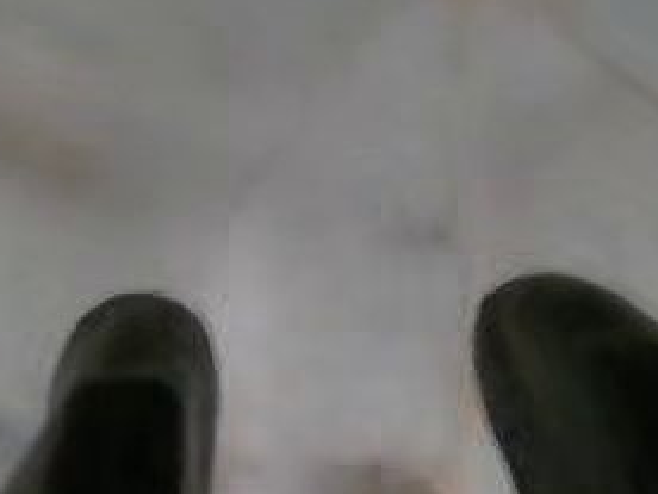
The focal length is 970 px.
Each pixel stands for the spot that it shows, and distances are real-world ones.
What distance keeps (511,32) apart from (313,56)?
0.464 ft

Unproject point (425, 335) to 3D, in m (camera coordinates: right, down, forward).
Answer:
(0.064, 0.059, 0.655)

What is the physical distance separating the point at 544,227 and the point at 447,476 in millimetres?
181

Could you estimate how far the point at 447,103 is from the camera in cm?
67.7

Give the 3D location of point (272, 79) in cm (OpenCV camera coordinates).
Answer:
(-3.9, -11.4, 66.2)

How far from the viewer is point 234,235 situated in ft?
2.118

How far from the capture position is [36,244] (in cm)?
62.5

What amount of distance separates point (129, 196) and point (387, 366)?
206 mm

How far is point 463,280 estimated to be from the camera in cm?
66.2

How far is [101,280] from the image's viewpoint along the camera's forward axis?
0.629 m

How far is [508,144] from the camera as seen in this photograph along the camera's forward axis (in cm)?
67.9

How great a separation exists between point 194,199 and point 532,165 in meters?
0.233

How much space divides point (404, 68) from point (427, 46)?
0.023 metres

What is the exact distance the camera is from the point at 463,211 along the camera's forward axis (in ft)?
2.191

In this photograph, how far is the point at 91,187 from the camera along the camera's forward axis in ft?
2.086

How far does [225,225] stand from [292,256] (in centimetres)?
4.9

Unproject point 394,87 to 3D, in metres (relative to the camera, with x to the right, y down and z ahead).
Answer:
(0.044, -0.109, 0.673)

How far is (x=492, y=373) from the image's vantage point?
0.101 m
